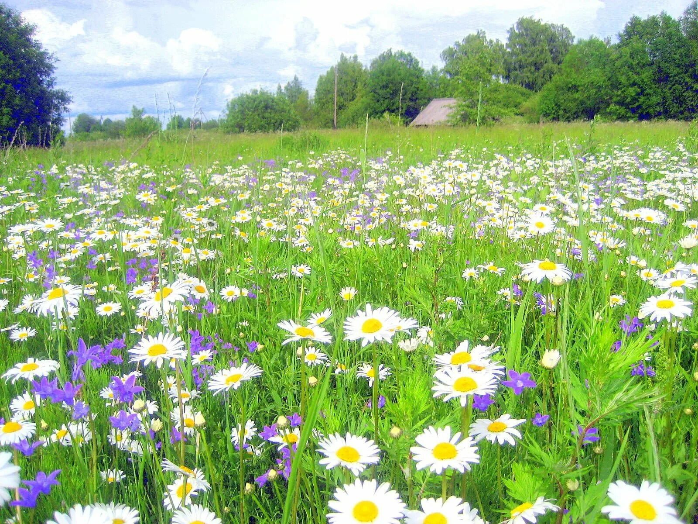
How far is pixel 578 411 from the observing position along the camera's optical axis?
1111mm

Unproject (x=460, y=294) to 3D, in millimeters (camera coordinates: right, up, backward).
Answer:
(466, -136, -1978)

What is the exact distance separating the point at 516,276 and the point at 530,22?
224 feet

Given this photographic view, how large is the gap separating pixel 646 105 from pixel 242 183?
3640 centimetres

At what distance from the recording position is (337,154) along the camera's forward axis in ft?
23.5

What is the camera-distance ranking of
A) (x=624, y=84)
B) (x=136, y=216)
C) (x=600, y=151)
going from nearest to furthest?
1. (x=136, y=216)
2. (x=600, y=151)
3. (x=624, y=84)

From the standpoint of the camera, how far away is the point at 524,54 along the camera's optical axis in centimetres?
5866

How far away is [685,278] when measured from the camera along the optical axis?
146 cm

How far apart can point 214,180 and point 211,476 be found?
3923 mm

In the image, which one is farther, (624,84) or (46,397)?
(624,84)

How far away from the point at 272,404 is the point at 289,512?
64 centimetres

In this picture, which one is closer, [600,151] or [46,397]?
[46,397]

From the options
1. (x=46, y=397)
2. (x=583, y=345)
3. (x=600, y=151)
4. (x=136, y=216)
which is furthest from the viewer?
(x=600, y=151)

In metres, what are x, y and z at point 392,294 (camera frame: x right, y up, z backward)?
(0.20, -0.15, -2.14)

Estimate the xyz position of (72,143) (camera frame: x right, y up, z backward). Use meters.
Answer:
(-4.17, 1.79, -7.11)

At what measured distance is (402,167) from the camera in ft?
15.5

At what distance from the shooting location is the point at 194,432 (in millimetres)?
1230

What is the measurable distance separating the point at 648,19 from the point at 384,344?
4544 centimetres

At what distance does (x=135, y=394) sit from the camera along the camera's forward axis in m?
1.52

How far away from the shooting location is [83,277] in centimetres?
234

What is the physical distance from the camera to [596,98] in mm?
33812

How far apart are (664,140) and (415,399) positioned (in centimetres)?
990

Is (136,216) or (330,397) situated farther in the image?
(136,216)
